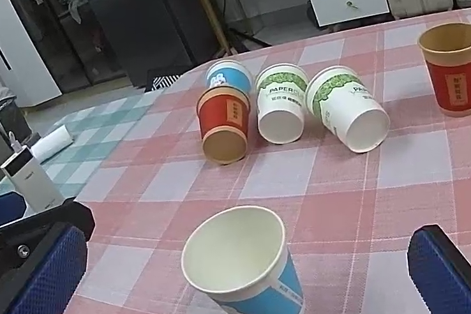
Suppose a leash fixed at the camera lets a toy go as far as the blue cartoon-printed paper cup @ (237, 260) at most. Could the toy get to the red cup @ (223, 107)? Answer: No.
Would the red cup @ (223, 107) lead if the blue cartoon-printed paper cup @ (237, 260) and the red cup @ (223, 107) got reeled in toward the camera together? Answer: No.
